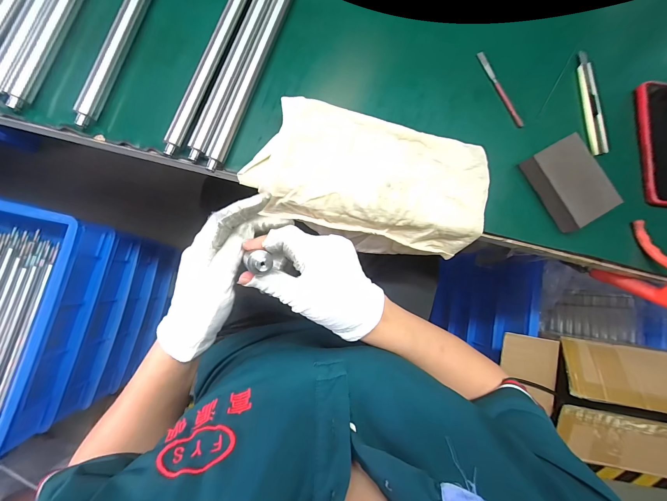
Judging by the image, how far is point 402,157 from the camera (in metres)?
0.325

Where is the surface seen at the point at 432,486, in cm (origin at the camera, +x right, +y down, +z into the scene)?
(5.3, 12.8, 15.8)

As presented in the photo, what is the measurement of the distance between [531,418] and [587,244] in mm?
207

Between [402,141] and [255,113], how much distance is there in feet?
0.548

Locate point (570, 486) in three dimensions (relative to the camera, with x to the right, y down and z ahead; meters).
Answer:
(0.157, 0.156, 0.193)

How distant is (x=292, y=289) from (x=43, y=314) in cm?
51.2

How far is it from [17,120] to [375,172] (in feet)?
1.207

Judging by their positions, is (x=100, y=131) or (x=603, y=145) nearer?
(x=100, y=131)

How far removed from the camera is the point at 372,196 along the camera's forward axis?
1.048 ft

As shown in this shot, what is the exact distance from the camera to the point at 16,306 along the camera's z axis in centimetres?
49.9

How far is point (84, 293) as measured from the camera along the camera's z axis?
0.575 metres

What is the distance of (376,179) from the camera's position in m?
0.322

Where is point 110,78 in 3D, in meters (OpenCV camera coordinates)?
(-0.231, -0.177, 0.303)

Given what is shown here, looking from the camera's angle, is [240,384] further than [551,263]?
No

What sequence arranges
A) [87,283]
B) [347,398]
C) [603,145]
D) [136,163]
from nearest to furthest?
[347,398] < [603,145] < [87,283] < [136,163]

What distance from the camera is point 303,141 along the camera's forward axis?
30.5 centimetres

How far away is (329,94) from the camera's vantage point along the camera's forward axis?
0.339 meters

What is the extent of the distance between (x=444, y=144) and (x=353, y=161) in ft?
0.339

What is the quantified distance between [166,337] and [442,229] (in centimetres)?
29.4

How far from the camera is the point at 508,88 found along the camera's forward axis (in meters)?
0.355

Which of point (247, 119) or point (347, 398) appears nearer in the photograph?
point (347, 398)

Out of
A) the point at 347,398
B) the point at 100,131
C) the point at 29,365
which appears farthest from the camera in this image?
the point at 29,365

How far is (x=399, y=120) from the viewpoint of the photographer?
1.114ft
